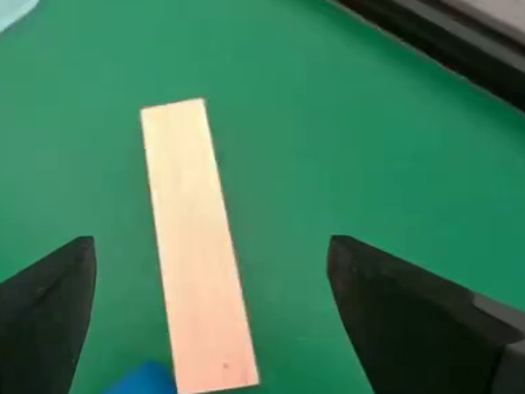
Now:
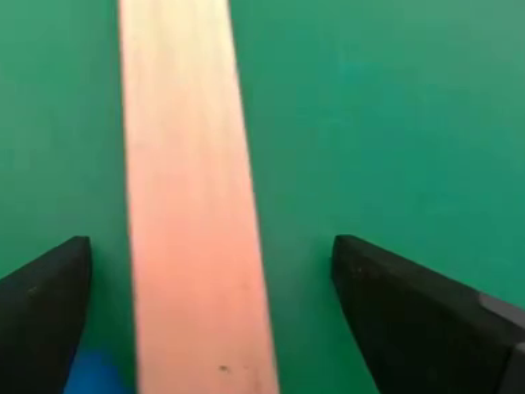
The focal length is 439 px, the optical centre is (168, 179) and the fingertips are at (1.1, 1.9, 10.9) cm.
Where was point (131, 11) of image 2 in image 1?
[151, 147]
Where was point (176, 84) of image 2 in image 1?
[183, 189]
